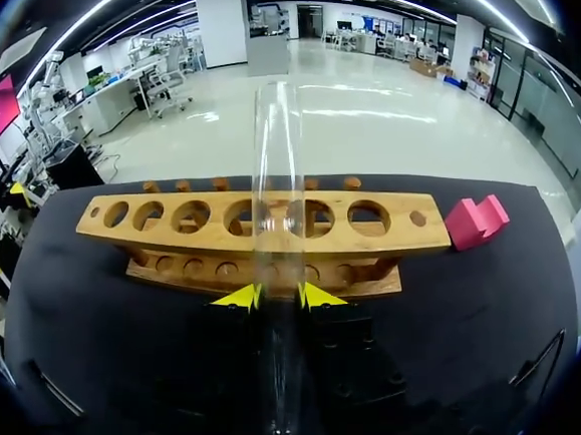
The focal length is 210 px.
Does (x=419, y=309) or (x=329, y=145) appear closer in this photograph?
(x=419, y=309)

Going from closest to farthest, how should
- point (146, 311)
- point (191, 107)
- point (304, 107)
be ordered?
1. point (146, 311)
2. point (304, 107)
3. point (191, 107)

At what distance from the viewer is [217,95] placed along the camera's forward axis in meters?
2.451

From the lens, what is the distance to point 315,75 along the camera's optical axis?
2.857 metres

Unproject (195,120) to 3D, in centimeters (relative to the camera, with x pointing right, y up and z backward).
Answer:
(-105.2, 106.3, -199.8)

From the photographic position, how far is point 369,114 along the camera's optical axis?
2019 millimetres

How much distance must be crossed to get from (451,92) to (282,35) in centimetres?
381.4

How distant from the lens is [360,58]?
3956 mm

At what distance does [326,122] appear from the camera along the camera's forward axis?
1.869 metres

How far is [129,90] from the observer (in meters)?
2.280

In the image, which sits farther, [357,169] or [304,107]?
[304,107]

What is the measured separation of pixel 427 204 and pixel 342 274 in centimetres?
8.2

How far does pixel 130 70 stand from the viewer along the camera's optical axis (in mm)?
2312

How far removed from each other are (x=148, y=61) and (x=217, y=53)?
1.546m

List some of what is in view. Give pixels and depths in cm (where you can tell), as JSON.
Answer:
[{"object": "wooden rack", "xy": [380, 241], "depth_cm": 9.0}, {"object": "pink block", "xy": [477, 221]}, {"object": "clear glass test tube", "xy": [277, 174]}]

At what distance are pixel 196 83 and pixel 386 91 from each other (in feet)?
10.642

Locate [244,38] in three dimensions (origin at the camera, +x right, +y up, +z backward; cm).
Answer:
(-93.6, 368.8, -313.5)

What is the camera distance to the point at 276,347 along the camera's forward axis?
81 mm
